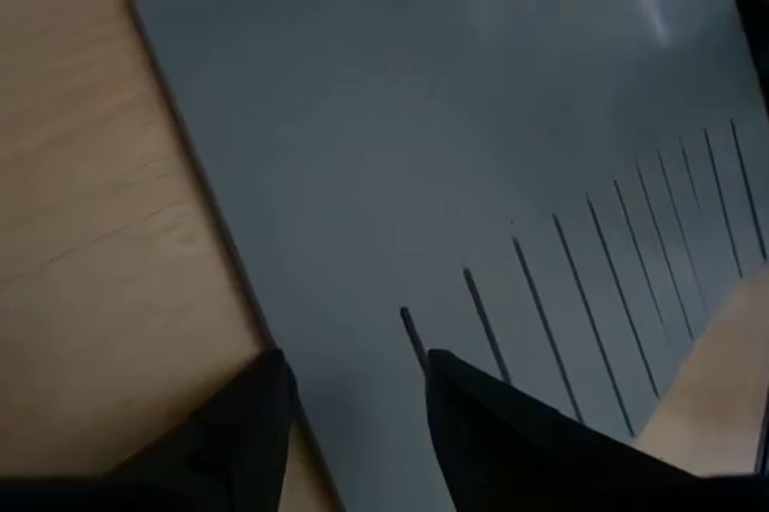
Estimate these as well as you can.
How far apart sideways are the gripper tips and the grey slotted board at pixel (462,165), and in what direction?
A: 3.3 cm to the left
B: 3.3 cm to the right
B
How far forward must the end effector still travel before its fingertips draw level with the grey slotted board at pixel (462,165)?
A: 8.9 cm
B: 14.1 cm
C: 5.6 cm
D: 22.4 cm
C
